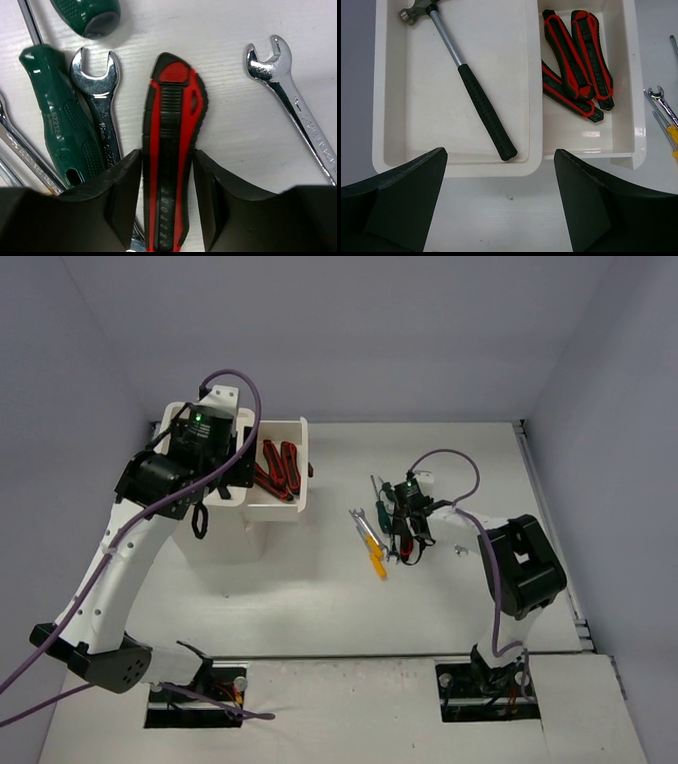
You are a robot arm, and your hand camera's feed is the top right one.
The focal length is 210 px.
### What's the distance between the black-handled hammer @ <478, 100> and pixel <635, 193>?
[a] 19.9 cm
[b] 46.2 cm
[c] 13.0 cm
[d] 30.3 cm
[a] 19.9 cm

### How far away does the pulled-out drawer @ <636, 105> sit from the point where this was shot?
[a] 5.8 cm
[b] 11.9 cm
[c] 24.4 cm
[c] 24.4 cm

### quick check: the black-handled hammer @ <478, 100> or the thin wrench @ <659, 100> closer to cam?
[a] the thin wrench
[b] the black-handled hammer
[b] the black-handled hammer

### So how far is the pulled-out drawer @ <636, 105> from the thin wrench @ <659, 100>?
[a] 25.9 cm
[b] 14.8 cm
[a] 25.9 cm

### Work out how far pixel <479, 179> is from the camera's viewpoint.
[a] 513.4 cm
[b] 235.9 cm
[c] 49.8 cm
[d] 108.4 cm
[c] 49.8 cm

### Do you think pixel <589, 192> or pixel <529, 165> is closer to the camera?
[a] pixel <529, 165>
[b] pixel <589, 192>
[b] pixel <589, 192>

### I'm trying to figure out how much farther back pixel <575, 190> is than pixel <635, 193>. Any idea?
[a] 3.7 cm
[b] 1.1 cm
[c] 2.0 cm
[a] 3.7 cm

